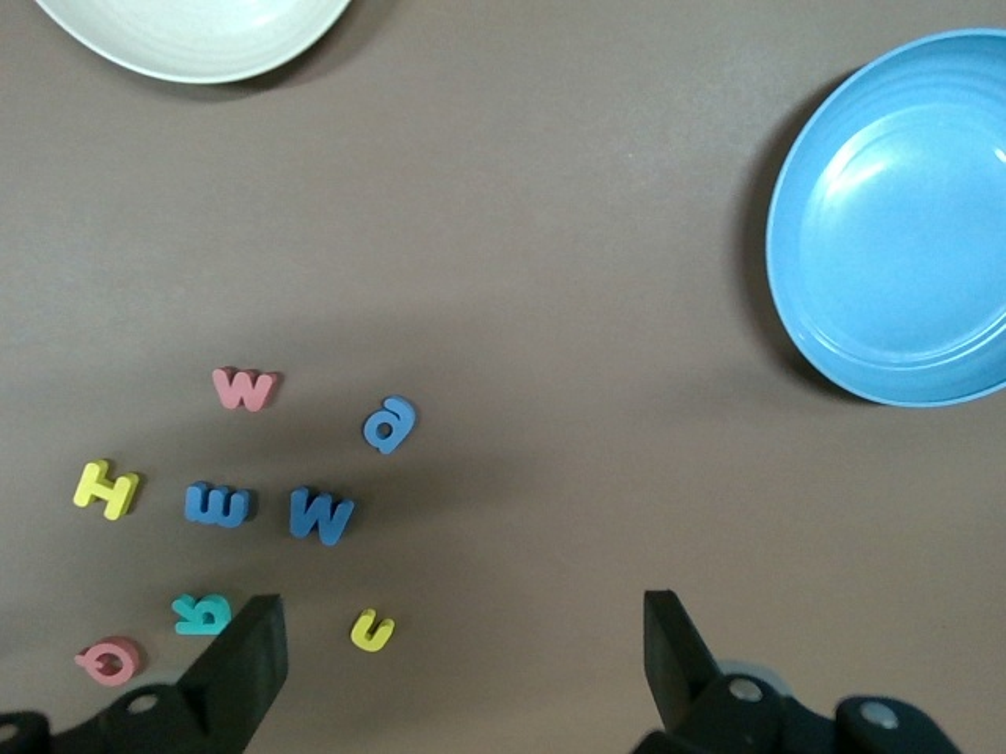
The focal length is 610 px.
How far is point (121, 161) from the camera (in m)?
0.342
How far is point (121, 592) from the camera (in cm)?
40.2
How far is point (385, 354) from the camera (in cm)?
36.7
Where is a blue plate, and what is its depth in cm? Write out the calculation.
Pixel: (888, 200)
Opposite edges: (886, 54), (886, 402)
Apparent size = 402 − 54 = 348 px
Actual size ≈ 18.6 cm
Depth = focal length × actual size / apparent size = 610 × 18.6 / 348 = 32.6 cm
